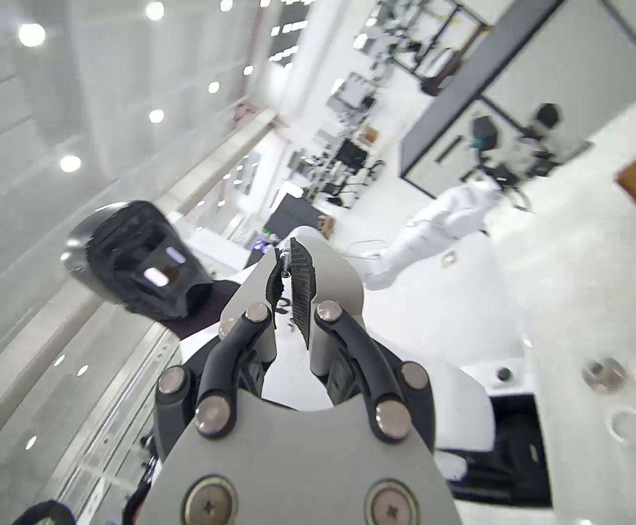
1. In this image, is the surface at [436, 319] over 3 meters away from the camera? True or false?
false
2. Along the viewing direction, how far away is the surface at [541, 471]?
about 0.59 meters
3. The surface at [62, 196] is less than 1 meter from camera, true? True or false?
false
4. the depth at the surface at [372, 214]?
about 3.53 meters
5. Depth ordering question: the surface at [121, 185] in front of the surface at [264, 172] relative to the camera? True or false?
true
